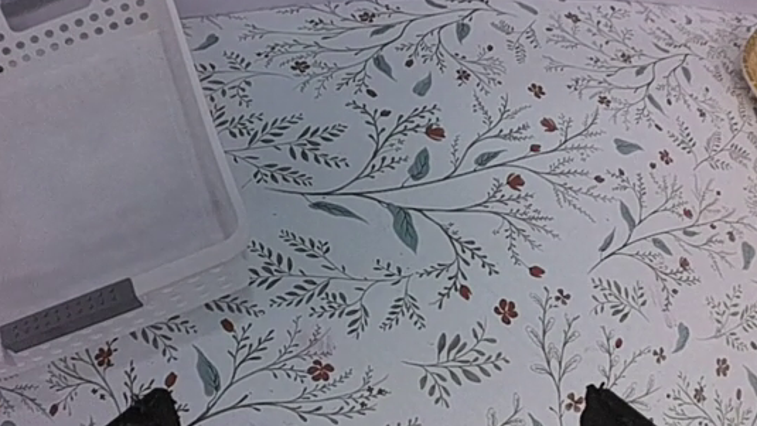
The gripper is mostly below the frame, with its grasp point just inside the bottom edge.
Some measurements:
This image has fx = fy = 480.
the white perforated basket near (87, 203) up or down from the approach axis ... down
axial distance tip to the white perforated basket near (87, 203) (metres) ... 0.205
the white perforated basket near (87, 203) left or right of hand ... left
